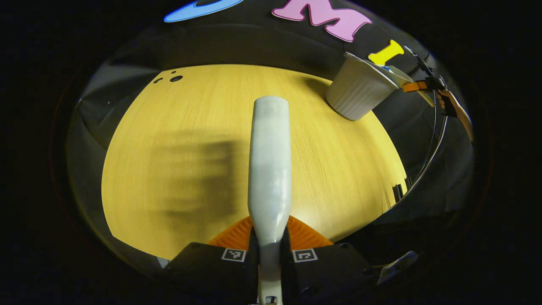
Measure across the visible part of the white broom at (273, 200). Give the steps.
Real size ~ 3.5 cm
Edge pixels: (248, 200), (291, 200)
Size in pixels = 291 - 248 = 43 px
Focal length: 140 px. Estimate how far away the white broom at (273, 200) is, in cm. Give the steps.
Depth = focal length * real size / size in pixels = 140 * 3.5 / 43 = 11.4 cm
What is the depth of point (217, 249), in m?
0.063
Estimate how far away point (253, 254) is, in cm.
6.8
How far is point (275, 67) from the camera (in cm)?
50.3
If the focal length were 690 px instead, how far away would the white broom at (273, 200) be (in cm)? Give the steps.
Depth = focal length * real size / size in pixels = 690 * 3.5 / 43 = 56.2 cm
